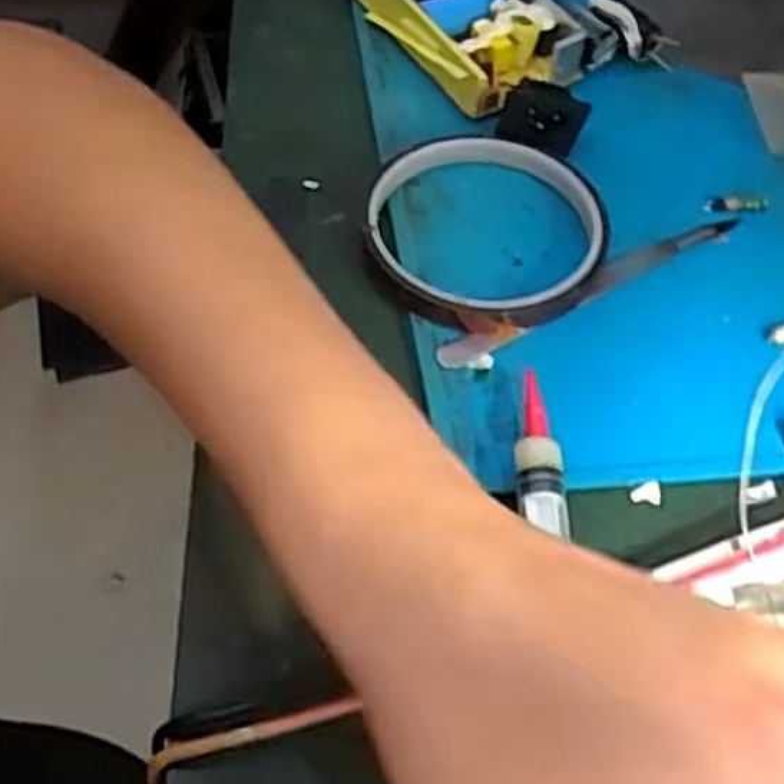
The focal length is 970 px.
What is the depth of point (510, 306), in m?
0.343
